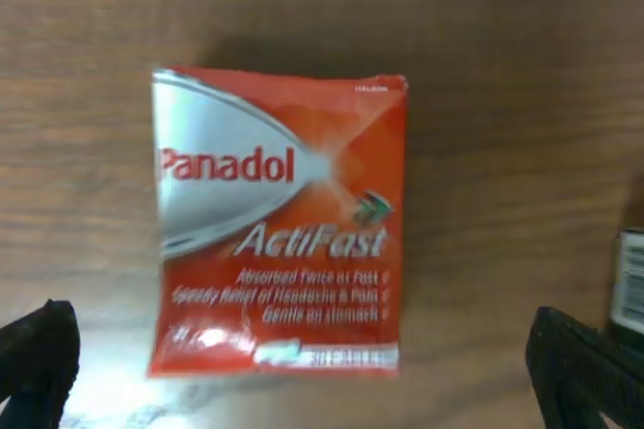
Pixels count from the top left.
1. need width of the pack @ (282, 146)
2.5 in.
